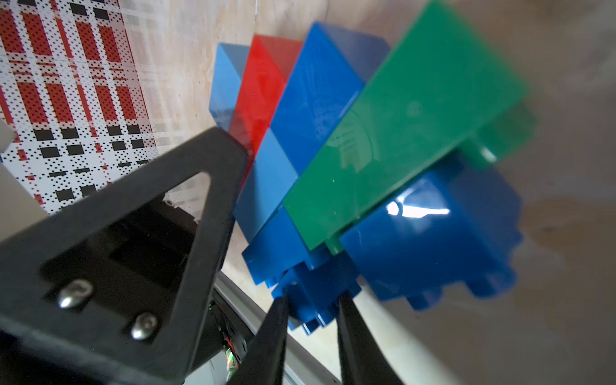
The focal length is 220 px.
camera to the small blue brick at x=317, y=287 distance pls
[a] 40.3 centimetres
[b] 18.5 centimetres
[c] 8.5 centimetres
c

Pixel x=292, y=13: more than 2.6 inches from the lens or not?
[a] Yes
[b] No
a

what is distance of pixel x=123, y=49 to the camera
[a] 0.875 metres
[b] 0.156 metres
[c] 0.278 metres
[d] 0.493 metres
d

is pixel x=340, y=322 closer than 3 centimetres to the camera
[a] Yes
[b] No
b

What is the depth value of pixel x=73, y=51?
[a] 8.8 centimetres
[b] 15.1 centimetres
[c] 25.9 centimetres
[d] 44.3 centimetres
d

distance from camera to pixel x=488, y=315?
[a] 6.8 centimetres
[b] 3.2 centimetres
a

